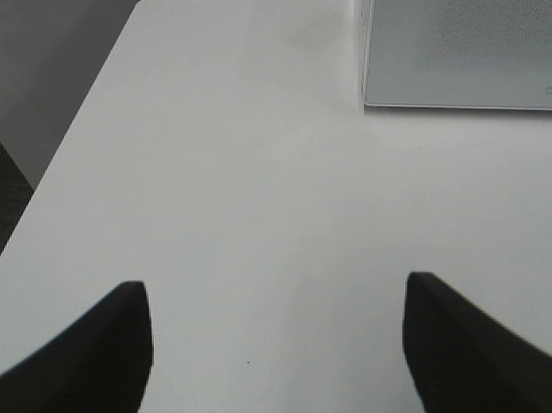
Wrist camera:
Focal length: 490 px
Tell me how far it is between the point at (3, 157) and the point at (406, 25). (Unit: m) 1.755 m.
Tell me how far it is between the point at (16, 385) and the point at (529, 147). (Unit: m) 0.513 m.
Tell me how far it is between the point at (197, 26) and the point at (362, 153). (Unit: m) 0.323 m.
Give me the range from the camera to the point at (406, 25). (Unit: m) 0.447 m.
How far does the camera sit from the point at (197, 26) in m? 0.675 m.
